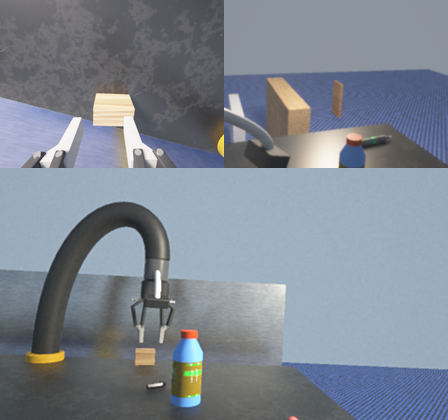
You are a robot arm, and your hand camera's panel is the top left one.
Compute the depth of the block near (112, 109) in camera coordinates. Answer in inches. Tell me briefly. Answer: Approximately 5.5 inches.
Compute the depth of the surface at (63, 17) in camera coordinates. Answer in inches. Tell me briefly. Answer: Approximately 5.4 inches.
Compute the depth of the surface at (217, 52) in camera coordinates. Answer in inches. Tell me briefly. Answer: Approximately 6.3 inches.
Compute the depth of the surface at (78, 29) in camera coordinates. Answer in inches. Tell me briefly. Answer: Approximately 5.7 inches.
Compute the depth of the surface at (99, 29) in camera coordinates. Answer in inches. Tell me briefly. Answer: Approximately 5.7 inches.
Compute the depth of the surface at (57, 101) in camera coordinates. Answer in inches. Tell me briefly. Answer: Approximately 7.0 inches.
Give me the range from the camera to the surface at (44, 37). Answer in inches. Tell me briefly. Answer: 5.7 inches, roughly.
